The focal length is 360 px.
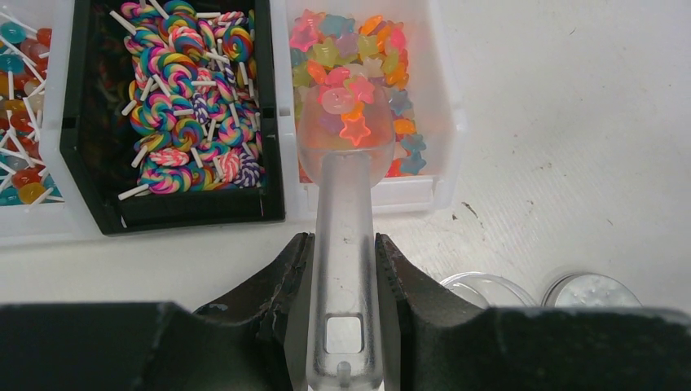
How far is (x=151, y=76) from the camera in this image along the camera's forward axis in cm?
26.4

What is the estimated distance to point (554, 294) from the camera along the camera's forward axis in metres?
0.279

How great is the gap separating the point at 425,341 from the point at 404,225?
9.48 inches

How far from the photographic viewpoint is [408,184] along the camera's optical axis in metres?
0.251

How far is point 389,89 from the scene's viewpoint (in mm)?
290

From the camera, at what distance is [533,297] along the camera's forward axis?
280 mm

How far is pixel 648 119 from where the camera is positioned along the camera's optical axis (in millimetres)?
340

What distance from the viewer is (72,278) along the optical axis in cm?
24.8

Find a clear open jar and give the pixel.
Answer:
(485, 287)

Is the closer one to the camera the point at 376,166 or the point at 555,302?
the point at 376,166

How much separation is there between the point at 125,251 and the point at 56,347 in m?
0.267

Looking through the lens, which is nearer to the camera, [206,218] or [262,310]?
[262,310]

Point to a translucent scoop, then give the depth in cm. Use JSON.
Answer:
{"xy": [342, 195], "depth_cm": 15.3}

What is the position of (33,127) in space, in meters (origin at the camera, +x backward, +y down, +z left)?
(-0.243, -0.050, 0.220)

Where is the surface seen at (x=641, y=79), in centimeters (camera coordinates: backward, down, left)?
(-35.3, -12.1, -29.5)

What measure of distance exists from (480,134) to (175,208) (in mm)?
255

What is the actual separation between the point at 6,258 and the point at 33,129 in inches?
3.66

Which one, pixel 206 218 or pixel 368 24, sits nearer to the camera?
pixel 206 218

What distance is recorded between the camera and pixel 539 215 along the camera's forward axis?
11.84 inches
